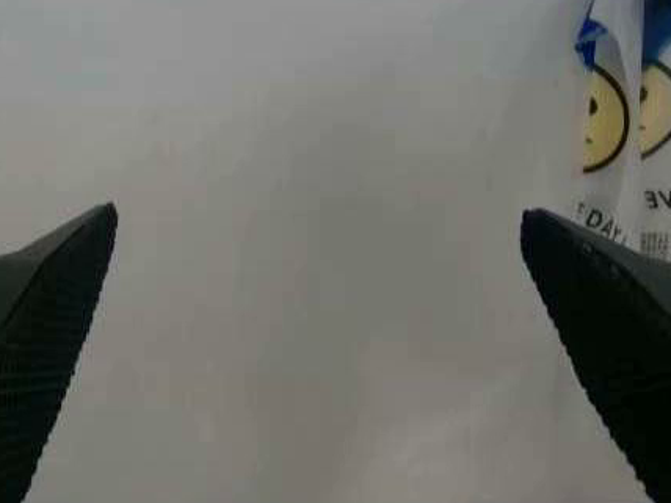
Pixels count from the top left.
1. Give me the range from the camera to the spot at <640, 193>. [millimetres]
548 millimetres
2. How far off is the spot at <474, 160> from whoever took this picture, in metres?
0.529 metres
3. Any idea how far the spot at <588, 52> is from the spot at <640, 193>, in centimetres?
12.5 centimetres
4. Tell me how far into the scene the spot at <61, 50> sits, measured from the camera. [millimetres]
473 millimetres
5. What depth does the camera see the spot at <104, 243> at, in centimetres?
11.1 centimetres
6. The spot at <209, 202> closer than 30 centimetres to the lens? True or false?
false
